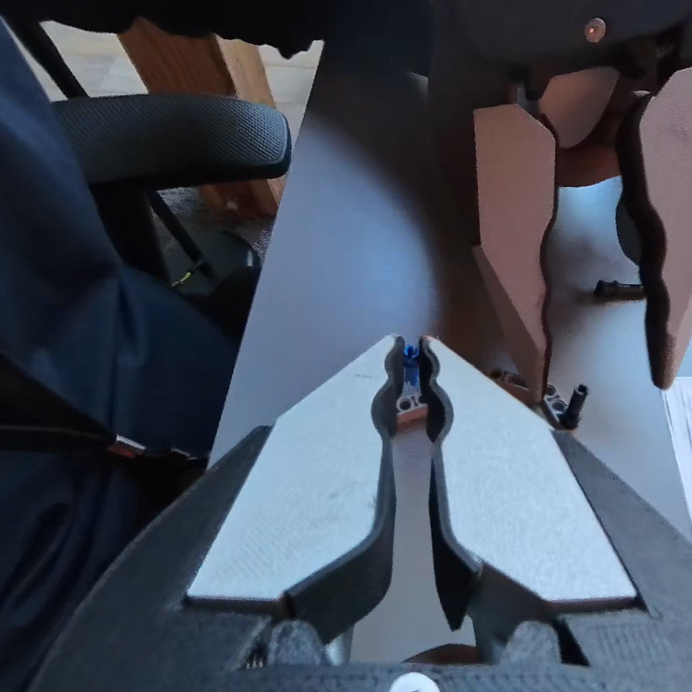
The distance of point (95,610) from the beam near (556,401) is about 17 centimeters.
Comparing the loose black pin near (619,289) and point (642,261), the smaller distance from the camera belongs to point (642,261).
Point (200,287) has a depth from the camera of 117 centimeters.
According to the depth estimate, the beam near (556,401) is 18 centimeters from the camera.
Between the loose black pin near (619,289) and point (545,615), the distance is 19 centimeters.
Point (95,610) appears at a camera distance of 7 centimeters.
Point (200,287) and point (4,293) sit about 97 centimeters from each other.
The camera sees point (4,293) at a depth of 22 centimeters.
